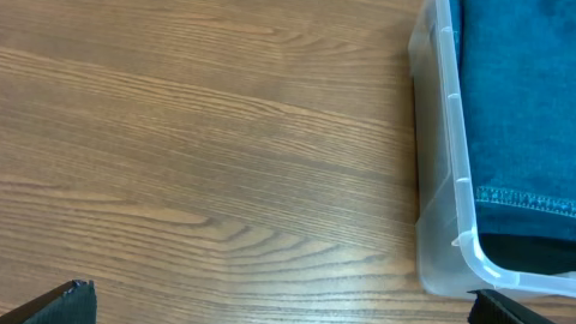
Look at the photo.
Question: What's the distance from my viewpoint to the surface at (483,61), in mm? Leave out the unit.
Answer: 361

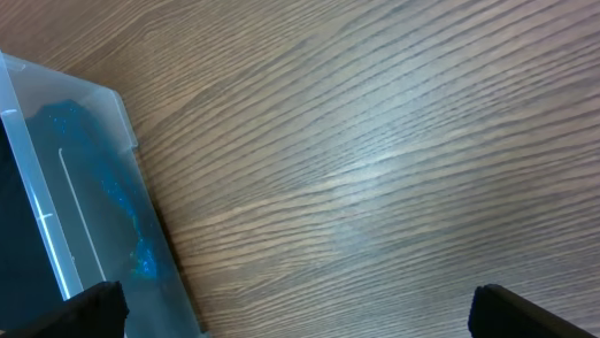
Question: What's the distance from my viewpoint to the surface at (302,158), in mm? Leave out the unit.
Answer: 336

